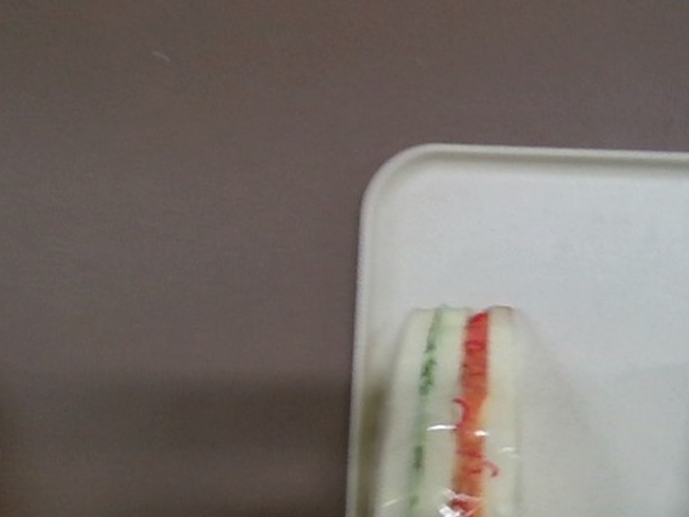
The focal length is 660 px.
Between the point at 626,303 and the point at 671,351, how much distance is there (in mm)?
30

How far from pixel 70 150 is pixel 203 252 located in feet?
0.285

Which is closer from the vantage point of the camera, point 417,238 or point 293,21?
point 417,238

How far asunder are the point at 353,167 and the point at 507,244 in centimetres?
8.3

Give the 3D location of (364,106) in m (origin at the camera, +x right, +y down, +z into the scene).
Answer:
(0.011, -0.073, 0.324)

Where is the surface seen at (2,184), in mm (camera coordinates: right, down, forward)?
(-172, -37, 360)

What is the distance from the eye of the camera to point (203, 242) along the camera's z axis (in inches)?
13.24

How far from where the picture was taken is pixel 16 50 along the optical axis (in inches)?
14.34

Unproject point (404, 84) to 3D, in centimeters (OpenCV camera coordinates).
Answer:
(2.9, -8.3, 32.1)

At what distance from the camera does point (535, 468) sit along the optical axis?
0.964 ft

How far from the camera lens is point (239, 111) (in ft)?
1.106

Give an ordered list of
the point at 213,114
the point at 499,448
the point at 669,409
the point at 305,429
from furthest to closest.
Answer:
the point at 213,114 → the point at 305,429 → the point at 669,409 → the point at 499,448

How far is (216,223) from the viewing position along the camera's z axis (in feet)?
1.101

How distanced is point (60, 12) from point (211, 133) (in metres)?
0.102

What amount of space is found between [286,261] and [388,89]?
0.096 m

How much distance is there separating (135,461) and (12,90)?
0.198 m

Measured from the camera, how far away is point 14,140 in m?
0.361

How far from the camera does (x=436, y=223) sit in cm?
31.1

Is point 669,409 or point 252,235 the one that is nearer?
point 669,409

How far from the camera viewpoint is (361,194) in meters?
0.321

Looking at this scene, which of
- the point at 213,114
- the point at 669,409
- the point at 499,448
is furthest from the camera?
the point at 213,114

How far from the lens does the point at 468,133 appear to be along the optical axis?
313mm

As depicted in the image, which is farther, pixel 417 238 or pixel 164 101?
pixel 164 101
